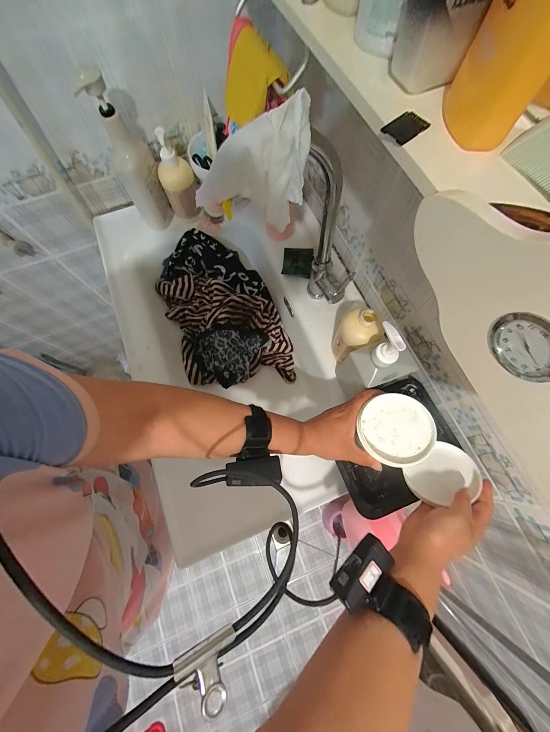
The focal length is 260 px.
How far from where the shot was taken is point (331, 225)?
1.363 feet

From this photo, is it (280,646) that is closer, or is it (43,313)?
(280,646)

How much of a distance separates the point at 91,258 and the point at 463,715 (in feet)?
5.18

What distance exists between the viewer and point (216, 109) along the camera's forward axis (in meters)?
0.53

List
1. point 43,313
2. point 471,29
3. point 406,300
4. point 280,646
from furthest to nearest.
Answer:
point 43,313 → point 406,300 → point 280,646 → point 471,29

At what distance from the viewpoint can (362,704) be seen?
0.707ft

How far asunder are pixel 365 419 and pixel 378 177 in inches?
13.56

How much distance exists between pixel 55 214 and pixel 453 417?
982 mm

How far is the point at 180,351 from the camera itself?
0.62 meters

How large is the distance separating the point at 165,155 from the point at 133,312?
1.113 ft

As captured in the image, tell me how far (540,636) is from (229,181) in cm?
82.4

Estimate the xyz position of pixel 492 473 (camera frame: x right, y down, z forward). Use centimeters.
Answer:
(31.7, 15.7, 38.2)

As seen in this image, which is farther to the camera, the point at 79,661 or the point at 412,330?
the point at 412,330

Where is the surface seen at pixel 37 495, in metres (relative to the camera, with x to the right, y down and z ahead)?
(-0.193, 0.106, 0.213)

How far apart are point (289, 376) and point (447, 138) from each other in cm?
50.0

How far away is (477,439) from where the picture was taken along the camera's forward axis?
38.6cm

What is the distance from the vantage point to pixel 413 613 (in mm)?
256

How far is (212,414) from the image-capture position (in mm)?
323

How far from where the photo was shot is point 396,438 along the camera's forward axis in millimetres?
346

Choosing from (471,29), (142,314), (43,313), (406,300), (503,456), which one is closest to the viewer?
(471,29)

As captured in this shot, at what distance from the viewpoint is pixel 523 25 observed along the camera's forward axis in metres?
0.14

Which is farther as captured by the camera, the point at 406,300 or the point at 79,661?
the point at 406,300

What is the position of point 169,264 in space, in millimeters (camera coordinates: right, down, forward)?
(-280, -270, 698)
